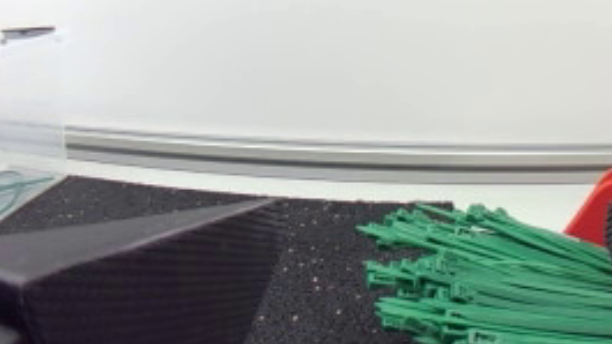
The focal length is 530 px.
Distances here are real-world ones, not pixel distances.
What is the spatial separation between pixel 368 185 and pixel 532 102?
0.723ft

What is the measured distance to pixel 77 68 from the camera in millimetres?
740

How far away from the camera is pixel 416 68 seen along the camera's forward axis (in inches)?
23.77

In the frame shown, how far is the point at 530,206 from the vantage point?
517 millimetres

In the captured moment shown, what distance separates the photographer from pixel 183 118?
716 millimetres

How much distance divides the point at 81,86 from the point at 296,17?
0.366 meters

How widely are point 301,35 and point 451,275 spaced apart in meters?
0.445

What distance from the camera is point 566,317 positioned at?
0.753 feet

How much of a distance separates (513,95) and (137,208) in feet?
1.476

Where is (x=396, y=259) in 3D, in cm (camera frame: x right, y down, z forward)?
(7.2, 7.4, 42.9)

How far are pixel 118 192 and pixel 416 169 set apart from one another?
1.148ft

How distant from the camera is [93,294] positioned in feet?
0.193

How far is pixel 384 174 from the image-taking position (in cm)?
61.5

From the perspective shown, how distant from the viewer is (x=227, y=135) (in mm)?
693

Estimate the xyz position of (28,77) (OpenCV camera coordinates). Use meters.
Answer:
(-0.319, -0.087, 0.528)

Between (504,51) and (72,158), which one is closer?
(504,51)

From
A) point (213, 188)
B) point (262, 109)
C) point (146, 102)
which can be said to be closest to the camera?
point (213, 188)

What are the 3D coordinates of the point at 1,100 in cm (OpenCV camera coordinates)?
(-33.2, -5.6, 49.2)

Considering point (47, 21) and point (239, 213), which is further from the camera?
point (47, 21)

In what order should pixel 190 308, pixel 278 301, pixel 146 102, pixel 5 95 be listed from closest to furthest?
pixel 190 308, pixel 278 301, pixel 5 95, pixel 146 102

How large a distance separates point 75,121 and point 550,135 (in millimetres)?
691

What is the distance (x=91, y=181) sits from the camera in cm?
62.1

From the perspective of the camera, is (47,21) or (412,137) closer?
(412,137)
